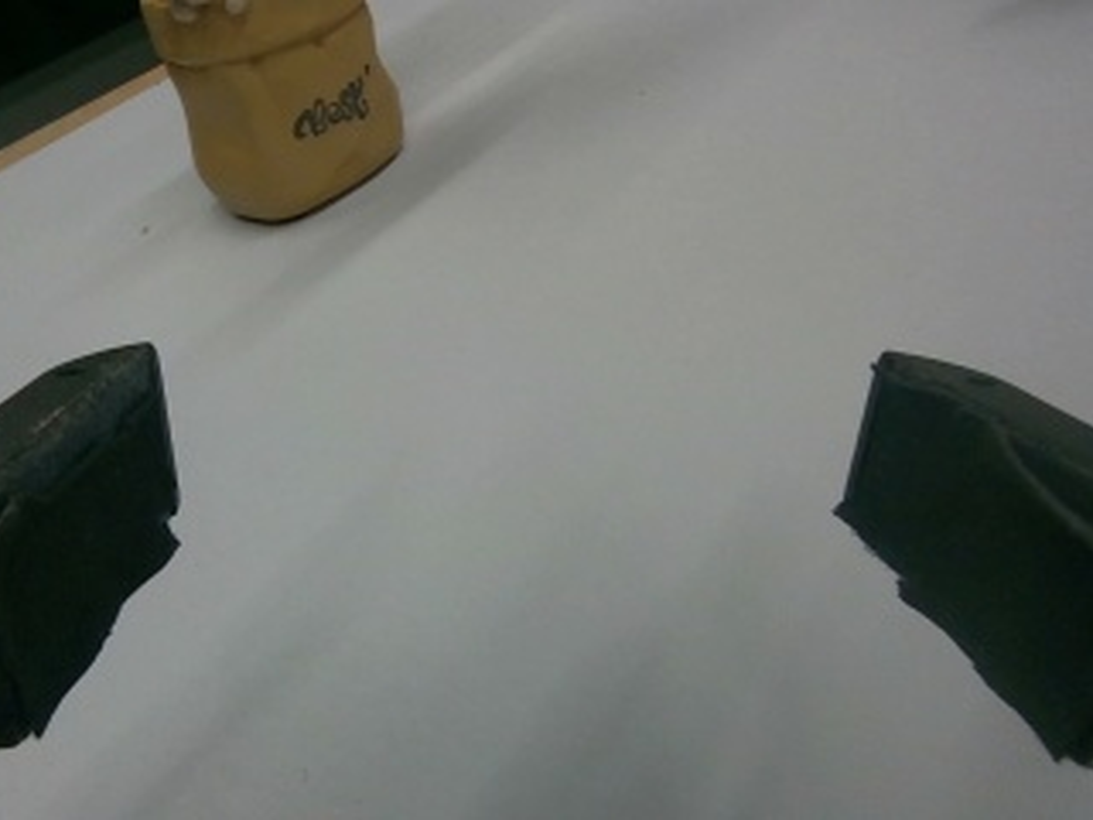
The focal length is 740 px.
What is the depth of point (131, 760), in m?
0.144
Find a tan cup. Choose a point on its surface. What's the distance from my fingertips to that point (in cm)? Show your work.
Where the fingertips would meet: at (524, 423), depth ≈ 11.2 cm
Tan cup: at (278, 76), depth ≈ 24.8 cm
Forward = object depth - fingertip depth = 24.8 - 11.2 = 13.6 cm
Right of the fingertips ≈ -7.0 cm
Down from the fingertips ≈ -11.4 cm
Distance = √(forward² + right² + down²) = √(13.6² + (-7.0)² + (-11.4)²) = 19.1 cm
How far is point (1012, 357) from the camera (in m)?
0.172
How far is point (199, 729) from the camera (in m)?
0.146
